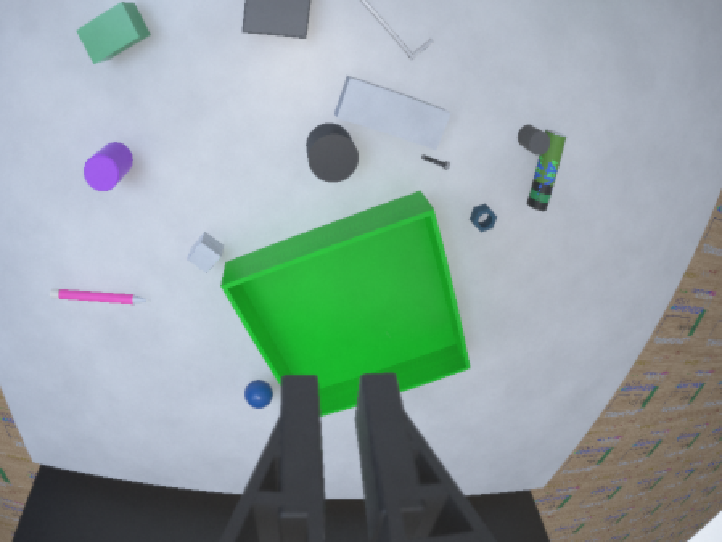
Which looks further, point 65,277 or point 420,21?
point 65,277

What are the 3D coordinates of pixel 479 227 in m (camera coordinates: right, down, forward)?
(0.099, -0.036, 0.371)

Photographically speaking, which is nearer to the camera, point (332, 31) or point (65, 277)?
point (332, 31)

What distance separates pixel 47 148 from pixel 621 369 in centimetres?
66.3

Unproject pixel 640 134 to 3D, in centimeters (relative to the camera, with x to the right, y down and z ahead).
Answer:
(26.0, -12.3, 35.7)

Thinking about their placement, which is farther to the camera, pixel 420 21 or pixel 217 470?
pixel 217 470

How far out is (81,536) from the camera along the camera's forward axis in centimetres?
45.3

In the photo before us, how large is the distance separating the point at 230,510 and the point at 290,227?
0.441m

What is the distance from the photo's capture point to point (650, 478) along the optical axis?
214.2cm

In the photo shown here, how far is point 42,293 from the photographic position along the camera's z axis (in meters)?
0.350

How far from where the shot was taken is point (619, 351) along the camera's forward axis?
50.1cm

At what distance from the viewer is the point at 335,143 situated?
293mm

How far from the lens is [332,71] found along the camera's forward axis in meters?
0.300

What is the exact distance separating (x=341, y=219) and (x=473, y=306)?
158 mm

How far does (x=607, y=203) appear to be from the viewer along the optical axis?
38.9 cm

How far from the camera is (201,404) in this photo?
1.463 ft
